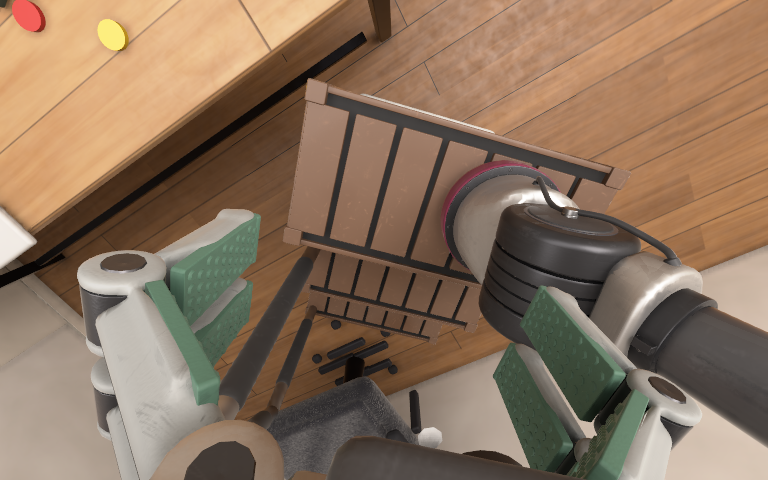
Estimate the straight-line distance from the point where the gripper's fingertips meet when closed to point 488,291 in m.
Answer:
0.237

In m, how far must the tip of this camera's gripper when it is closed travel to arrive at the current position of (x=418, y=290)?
0.719

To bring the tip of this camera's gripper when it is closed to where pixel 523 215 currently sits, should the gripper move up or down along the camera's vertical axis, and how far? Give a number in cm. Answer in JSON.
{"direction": "up", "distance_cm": 5.0}

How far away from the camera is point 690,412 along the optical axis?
0.254 ft

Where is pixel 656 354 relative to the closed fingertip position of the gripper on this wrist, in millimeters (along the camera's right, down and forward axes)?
(201, 59, 102)

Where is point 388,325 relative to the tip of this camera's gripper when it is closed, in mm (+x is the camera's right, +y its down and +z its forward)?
(15, 288, 1033)

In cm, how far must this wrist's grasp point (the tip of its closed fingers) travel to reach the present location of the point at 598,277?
22.4

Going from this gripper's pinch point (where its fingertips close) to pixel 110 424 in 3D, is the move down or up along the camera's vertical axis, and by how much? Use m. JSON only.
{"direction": "down", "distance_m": 0.019}

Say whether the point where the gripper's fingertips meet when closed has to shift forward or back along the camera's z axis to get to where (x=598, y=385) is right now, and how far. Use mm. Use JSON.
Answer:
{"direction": "back", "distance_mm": 43}

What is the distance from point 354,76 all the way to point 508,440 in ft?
5.164

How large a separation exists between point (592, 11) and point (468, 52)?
0.435 m

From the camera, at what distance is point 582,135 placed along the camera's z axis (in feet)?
4.150

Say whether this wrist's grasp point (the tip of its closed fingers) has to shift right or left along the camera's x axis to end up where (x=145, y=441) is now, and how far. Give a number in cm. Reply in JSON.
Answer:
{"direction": "left", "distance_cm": 3.8}

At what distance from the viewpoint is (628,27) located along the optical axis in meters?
1.122

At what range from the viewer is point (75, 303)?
1.659 metres

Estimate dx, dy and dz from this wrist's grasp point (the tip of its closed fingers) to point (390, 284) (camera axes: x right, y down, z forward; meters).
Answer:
(0.015, 0.091, 0.701)

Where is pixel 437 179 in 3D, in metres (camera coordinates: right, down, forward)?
(0.083, -0.094, 0.494)

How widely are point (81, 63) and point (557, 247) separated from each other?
31.01 inches

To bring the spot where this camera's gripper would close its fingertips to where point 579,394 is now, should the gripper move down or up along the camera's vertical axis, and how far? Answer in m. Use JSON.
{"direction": "down", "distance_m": 0.020}

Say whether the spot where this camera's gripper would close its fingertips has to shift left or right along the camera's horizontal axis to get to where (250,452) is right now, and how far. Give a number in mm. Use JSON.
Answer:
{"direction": "left", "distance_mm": 20}
